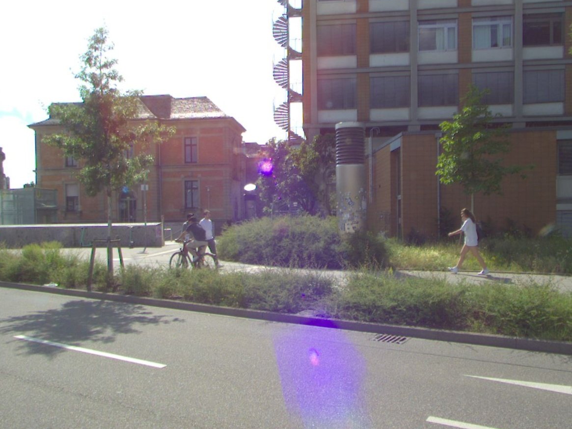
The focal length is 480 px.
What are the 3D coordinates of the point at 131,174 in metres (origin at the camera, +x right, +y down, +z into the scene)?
(-3.84, -0.94, 12.00)

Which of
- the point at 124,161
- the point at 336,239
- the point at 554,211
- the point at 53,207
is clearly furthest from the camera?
the point at 53,207

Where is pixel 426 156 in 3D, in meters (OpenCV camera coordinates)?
(6.17, -2.43, 21.26)

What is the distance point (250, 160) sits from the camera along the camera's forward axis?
76092mm

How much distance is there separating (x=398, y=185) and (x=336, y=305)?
16.8 metres

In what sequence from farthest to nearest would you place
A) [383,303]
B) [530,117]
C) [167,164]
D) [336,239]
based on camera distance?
[167,164], [530,117], [336,239], [383,303]

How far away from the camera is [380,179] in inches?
1040

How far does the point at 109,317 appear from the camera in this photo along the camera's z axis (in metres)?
8.42

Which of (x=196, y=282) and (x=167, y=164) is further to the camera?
(x=167, y=164)

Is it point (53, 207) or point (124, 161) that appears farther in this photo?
point (53, 207)

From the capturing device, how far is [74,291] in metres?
11.3

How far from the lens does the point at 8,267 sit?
13.5 m

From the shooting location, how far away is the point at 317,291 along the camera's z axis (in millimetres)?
9315

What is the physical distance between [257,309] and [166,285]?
7.92 ft

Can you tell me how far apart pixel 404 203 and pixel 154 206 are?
101 ft

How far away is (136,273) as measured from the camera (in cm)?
1073

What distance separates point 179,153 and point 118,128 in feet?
118

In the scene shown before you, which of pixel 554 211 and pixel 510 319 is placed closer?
pixel 510 319

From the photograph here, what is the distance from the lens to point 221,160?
46604 mm

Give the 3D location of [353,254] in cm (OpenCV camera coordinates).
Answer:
(198, 114, 1406)

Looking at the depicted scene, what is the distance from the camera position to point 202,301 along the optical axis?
31.1ft

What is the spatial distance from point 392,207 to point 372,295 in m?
16.5

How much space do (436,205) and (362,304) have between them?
47.9ft
